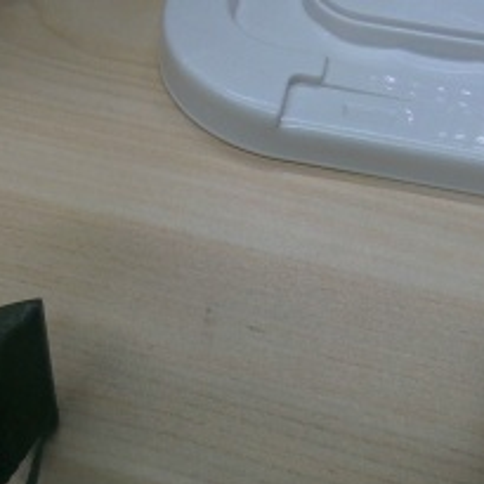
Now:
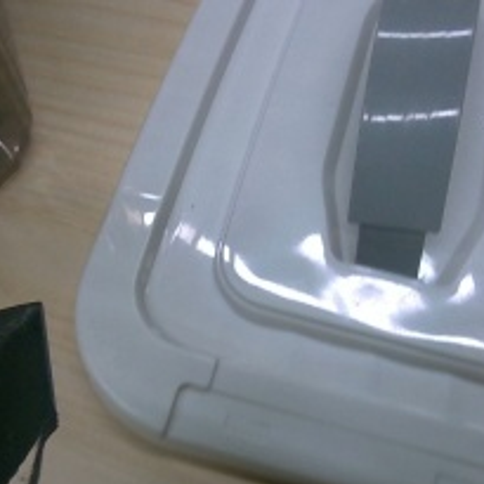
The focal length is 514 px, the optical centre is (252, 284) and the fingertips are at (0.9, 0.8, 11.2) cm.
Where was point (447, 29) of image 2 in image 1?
out of view
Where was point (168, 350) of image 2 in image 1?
[273, 50]
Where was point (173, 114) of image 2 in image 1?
out of view
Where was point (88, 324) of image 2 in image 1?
[179, 28]
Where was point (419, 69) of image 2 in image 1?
out of view
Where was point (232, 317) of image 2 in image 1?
[329, 38]
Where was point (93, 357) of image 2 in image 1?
[189, 57]
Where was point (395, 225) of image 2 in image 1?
out of view
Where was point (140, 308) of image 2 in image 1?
[233, 19]
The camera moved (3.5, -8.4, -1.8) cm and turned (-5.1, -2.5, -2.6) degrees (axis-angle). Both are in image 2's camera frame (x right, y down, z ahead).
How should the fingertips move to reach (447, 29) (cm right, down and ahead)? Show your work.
Match in image 1: out of view, so can't triangulate
Depth by eye ≈ 13.5 cm
Right of the camera = (x - centre x) · depth / focal length = (447 - 252) · 13.5 / 514 = 5.1 cm
Down from the camera = (y - centre y) · depth / focal length = (29 - 284) · 13.5 / 514 = -6.7 cm
Offset = (right, down, depth) - fingertips = (5.1, -6.7, 13.5) - (0.9, 0.8, 11.2) = (4.2, -7.5, 2.3) cm
If I closed now, would that point be between the fingertips? no
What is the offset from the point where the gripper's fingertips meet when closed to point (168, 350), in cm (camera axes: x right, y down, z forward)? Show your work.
Match in image 1: (273, 50)
Lens distortion: small
Corrected for the turn = (273, 50) rotated by (5.1, 2.5, 2.6) degrees = (309, -7)
Parallax in y = -7 - 350 = -357 px
Pixels from centre = -7 - 284 = -291 px
Depth = (focal length · move down - pixels from centre · move ahead) / parallax = (514 · (-8.4) - (-291) · (-1.8)) / (-357) = (-4317.6 - 523.8) / (-357) = -4841.4 / (-357) = 13.6 cm
Right of the camera = (x - centre x) · depth / focal length = (168 - 252) · 13.6 / 514 = -2.2 cm
Down from the camera = (y - centre y) · depth / focal length = (350 - 284) · 13.6 / 514 = 1.7 cm
Offset = (right, down, depth) - fingertips = (-2.2, 1.7, 13.6) - (0.9, 0.8, 11.2) = (-3.1, 0.9, 2.4) cm
If I closed now, would that point be between the fingertips? no
